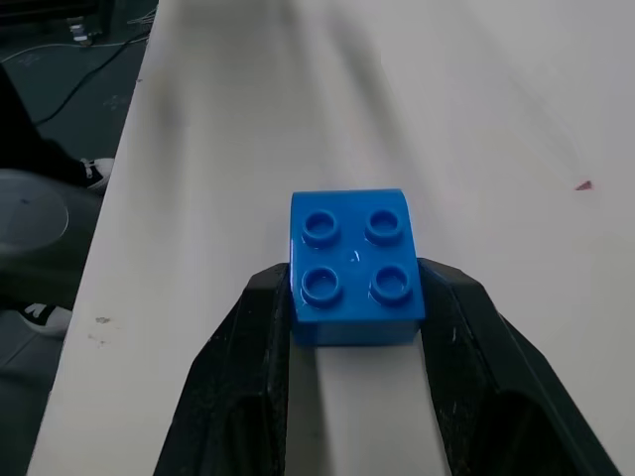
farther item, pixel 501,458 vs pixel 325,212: pixel 325,212
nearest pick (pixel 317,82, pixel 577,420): pixel 577,420
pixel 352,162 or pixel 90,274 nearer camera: pixel 90,274
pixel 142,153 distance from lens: 149 millimetres
